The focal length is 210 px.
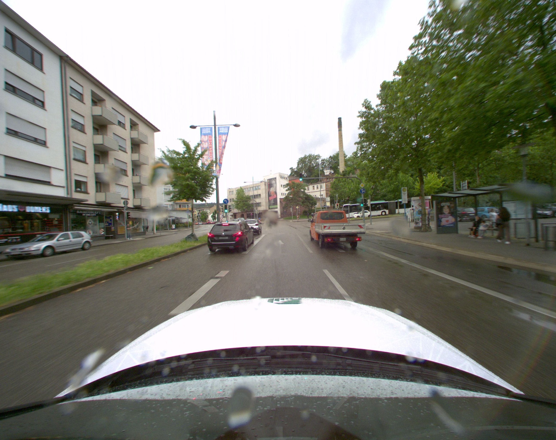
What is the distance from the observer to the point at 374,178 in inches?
739

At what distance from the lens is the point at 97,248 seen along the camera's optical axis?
1568 centimetres

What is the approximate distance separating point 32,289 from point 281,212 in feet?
240

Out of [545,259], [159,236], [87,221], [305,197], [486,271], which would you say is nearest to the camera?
[486,271]

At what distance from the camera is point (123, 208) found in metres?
22.8

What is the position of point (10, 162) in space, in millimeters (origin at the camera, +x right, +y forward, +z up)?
(-18419, 14120, 3770)

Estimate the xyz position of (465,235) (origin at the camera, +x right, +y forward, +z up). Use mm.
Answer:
(11587, 13133, -1017)

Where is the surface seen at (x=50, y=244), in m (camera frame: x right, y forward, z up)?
(-13.83, 12.43, -1.52)

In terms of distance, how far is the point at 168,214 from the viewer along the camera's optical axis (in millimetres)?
44801

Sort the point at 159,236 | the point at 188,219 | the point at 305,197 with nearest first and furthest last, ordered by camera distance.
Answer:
the point at 159,236, the point at 188,219, the point at 305,197

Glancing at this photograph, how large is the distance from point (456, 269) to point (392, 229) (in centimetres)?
1372

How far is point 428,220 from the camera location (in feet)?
58.9

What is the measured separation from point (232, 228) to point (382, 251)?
263 inches

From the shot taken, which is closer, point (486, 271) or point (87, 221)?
point (486, 271)

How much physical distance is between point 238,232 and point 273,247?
2.50 meters

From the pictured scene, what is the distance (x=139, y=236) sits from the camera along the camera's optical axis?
87.6 feet

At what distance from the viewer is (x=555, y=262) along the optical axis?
593 cm

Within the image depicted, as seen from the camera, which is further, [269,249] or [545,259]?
[269,249]

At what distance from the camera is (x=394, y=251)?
9114 mm

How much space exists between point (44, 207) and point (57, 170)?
3.46 m

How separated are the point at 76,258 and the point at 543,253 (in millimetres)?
19057

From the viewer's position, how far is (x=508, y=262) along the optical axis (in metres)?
6.72

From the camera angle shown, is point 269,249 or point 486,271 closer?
point 486,271
